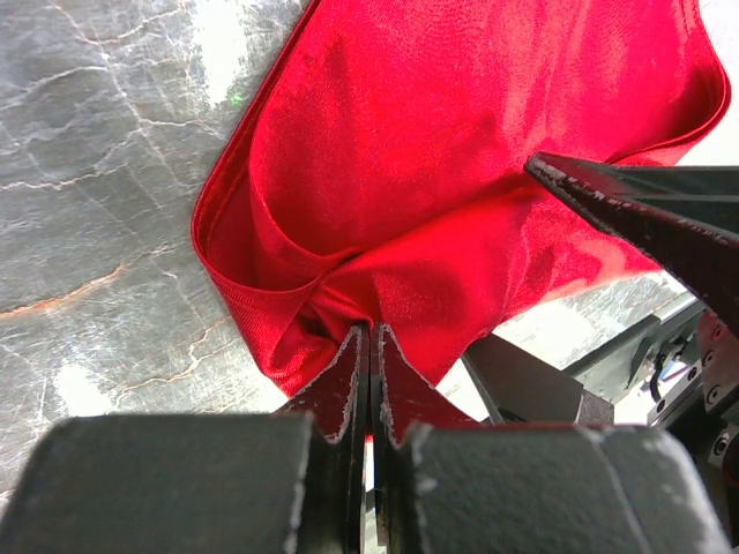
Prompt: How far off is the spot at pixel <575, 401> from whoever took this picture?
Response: Approximately 193 mm.

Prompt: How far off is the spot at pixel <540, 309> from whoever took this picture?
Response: Approximately 264 mm.

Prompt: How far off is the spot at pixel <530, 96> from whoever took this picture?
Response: Approximately 163 mm.

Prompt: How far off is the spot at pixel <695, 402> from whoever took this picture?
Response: Approximately 161 mm.

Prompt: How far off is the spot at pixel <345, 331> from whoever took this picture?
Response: Approximately 153 mm.

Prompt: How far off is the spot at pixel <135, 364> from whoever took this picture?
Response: Approximately 130 mm.

